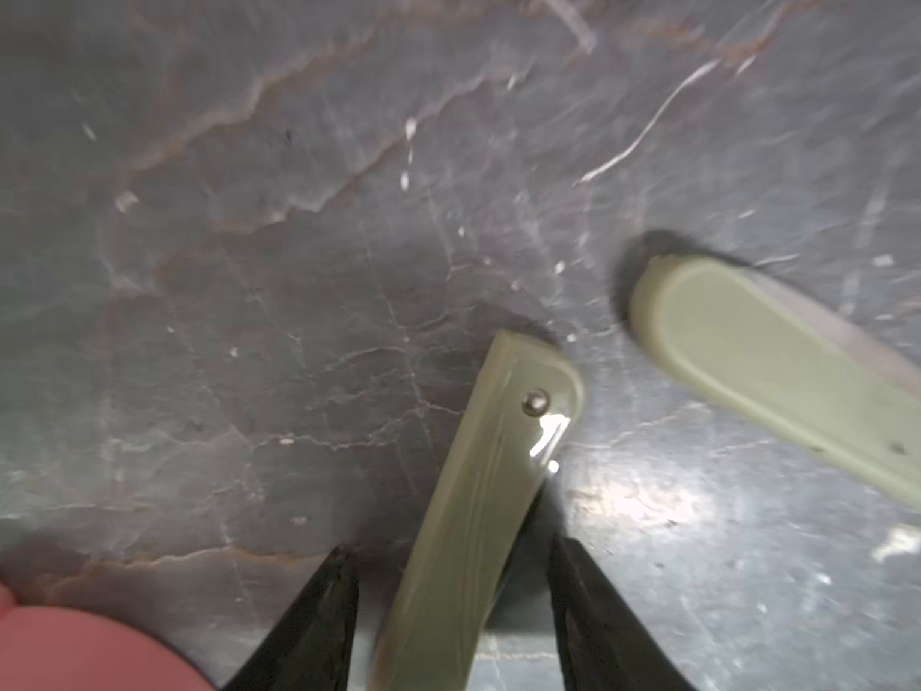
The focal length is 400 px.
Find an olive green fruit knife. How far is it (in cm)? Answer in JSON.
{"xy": [503, 465], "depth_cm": 8.4}
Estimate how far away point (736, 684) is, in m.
0.102
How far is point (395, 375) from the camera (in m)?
0.091
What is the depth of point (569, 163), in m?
0.083
